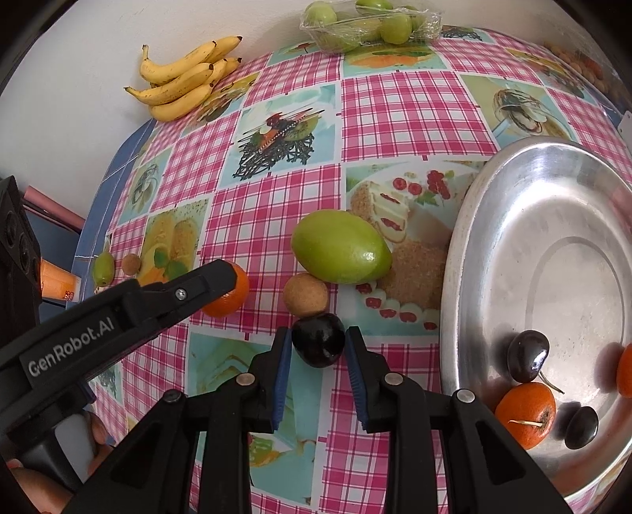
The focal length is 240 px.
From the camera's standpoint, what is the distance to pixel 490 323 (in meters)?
0.11

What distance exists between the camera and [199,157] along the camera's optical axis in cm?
24.7

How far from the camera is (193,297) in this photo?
0.10m

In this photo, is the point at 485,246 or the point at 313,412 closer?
the point at 485,246

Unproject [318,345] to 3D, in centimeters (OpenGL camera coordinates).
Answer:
(0.2, -3.8, -12.0)

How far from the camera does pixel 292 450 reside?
126 millimetres

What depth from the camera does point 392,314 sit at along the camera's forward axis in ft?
0.43

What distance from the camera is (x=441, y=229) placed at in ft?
0.44

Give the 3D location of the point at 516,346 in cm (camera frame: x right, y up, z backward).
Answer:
(10.2, -3.7, -8.7)

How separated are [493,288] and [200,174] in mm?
287

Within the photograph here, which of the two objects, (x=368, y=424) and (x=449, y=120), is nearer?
(x=368, y=424)

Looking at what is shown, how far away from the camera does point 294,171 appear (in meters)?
0.18

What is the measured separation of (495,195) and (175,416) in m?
0.17

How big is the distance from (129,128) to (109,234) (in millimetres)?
409

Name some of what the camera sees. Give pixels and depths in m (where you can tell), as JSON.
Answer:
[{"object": "small brown fruit", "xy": [307, 293], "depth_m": 0.133}, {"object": "tangerine", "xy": [525, 413]}, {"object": "green mango", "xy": [342, 254], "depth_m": 0.118}, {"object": "dark plum", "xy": [318, 345], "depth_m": 0.120}, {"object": "steel plate", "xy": [553, 222]}]

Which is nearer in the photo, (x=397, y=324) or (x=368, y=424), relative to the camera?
(x=368, y=424)

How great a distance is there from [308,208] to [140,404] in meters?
0.27

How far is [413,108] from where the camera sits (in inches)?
6.37
